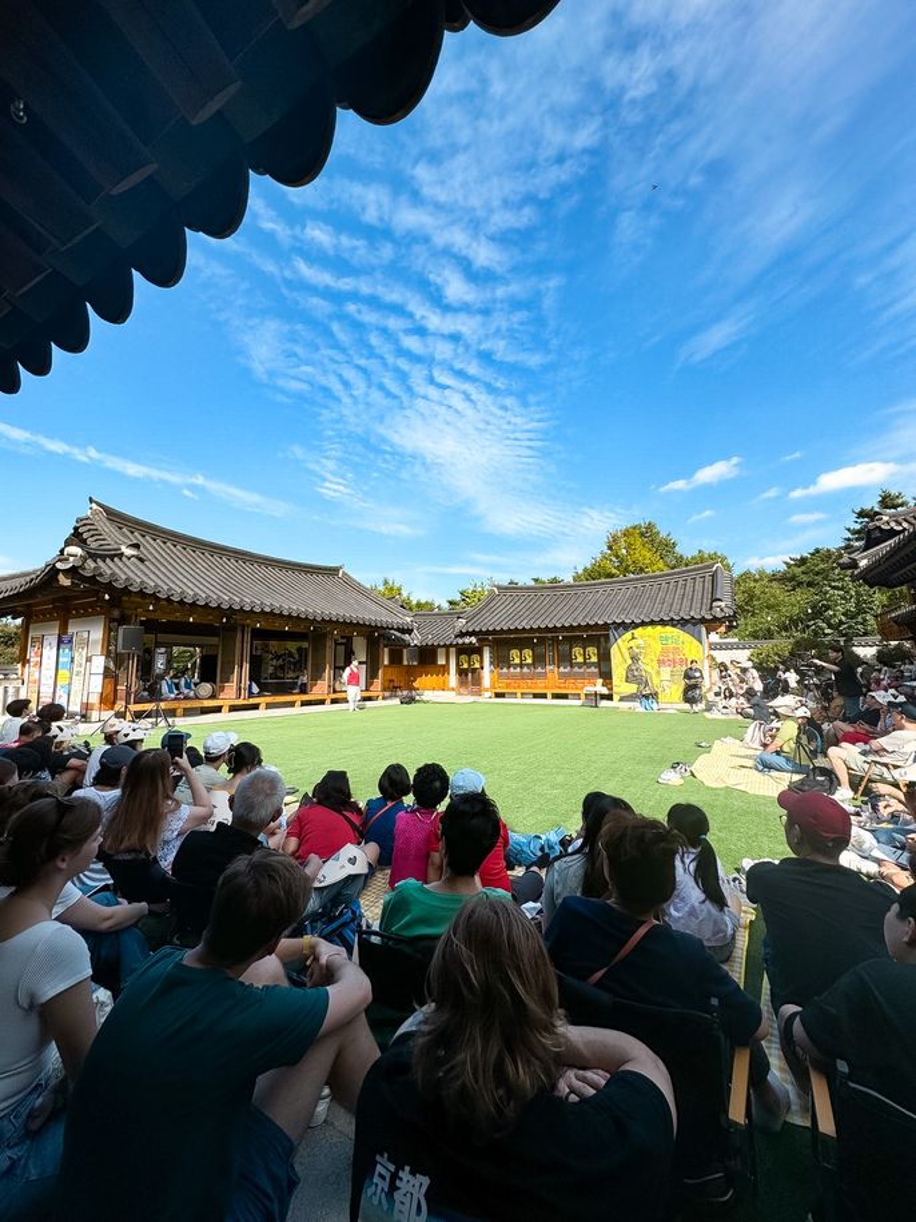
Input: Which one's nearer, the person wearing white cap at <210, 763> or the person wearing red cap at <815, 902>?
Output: the person wearing red cap
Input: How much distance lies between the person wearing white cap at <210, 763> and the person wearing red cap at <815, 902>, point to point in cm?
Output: approx. 421 centimeters
